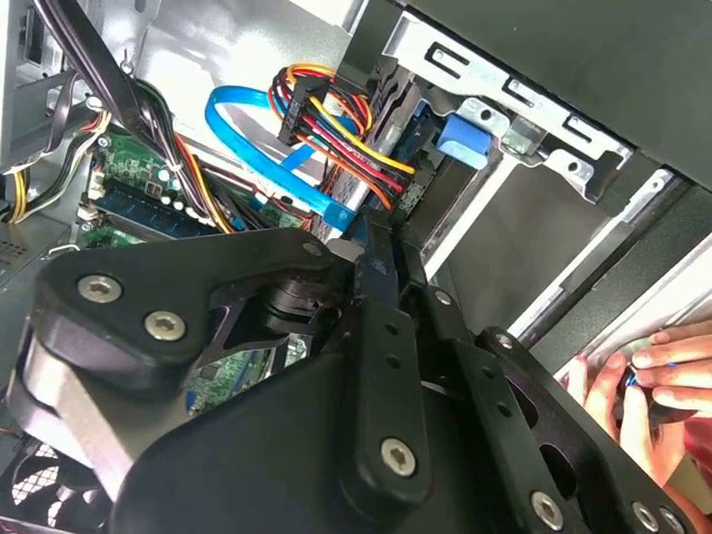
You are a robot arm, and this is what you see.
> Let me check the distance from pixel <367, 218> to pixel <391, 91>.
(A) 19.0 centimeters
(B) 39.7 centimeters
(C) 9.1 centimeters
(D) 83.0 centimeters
(C)
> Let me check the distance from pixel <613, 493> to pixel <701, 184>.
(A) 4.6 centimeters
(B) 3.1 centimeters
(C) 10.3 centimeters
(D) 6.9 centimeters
(C)
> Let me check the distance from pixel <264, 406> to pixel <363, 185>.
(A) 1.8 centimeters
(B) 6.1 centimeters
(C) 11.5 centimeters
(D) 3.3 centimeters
(C)
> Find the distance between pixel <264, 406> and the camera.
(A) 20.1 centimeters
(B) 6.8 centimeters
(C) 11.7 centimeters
(B)
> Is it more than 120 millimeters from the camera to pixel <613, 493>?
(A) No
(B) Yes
(A)
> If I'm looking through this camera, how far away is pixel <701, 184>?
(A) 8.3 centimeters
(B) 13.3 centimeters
(B)
